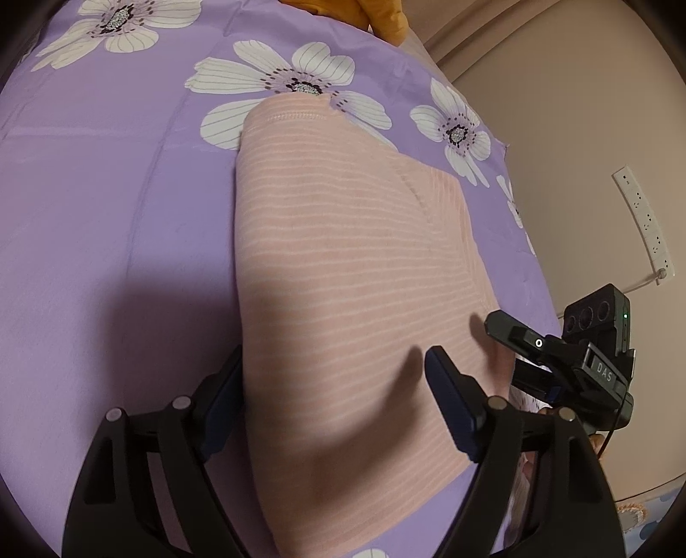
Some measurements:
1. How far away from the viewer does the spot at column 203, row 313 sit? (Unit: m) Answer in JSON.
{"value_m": 0.101}
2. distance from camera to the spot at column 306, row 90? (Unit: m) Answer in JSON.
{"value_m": 0.218}
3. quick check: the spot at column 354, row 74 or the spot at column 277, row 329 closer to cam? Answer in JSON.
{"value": "spot at column 277, row 329"}
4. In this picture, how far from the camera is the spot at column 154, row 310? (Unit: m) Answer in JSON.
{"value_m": 0.089}
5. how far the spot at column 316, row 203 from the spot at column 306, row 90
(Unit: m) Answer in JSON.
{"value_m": 0.193}
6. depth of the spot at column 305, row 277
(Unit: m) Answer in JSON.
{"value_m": 0.102}
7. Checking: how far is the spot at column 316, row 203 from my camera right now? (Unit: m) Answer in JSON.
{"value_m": 0.115}
